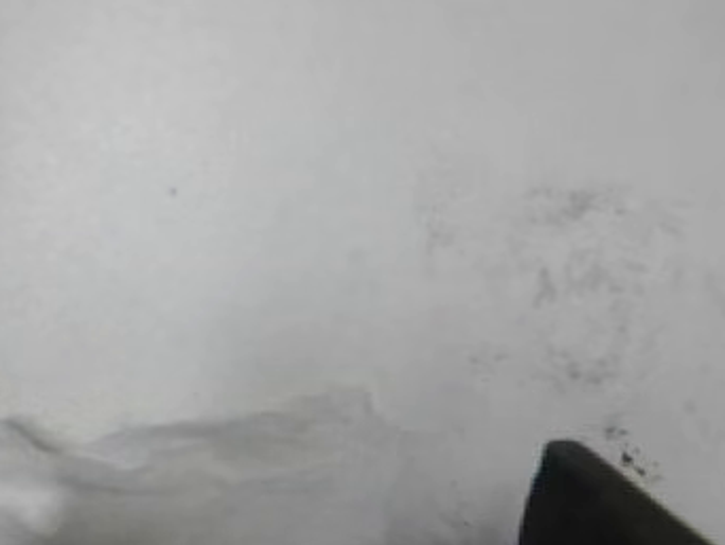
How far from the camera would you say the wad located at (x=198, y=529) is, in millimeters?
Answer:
156 mm.
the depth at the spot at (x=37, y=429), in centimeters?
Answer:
15.9 cm.
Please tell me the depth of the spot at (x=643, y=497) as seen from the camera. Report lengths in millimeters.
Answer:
107 mm.
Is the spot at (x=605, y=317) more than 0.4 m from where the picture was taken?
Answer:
No.
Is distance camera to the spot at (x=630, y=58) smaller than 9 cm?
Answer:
No.
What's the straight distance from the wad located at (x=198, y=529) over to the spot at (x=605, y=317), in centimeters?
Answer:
7.2 cm.
